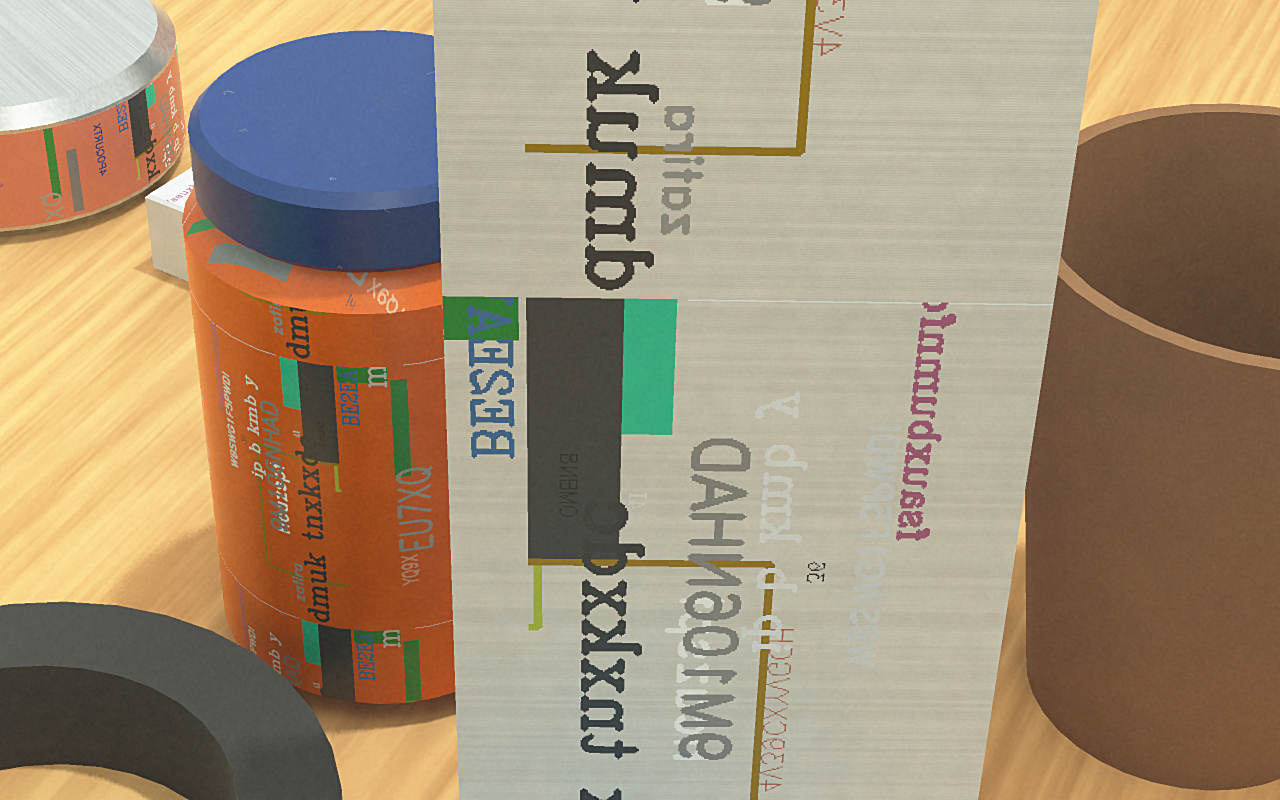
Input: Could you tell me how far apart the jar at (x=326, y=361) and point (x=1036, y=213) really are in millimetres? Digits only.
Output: 156
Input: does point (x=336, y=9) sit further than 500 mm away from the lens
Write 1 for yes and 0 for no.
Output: 1
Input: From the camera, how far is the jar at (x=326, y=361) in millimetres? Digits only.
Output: 383
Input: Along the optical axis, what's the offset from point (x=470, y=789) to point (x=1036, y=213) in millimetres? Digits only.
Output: -53
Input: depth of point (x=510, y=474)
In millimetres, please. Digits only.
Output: 282
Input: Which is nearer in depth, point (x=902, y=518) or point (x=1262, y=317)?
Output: point (x=902, y=518)
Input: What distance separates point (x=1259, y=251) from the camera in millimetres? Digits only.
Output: 430
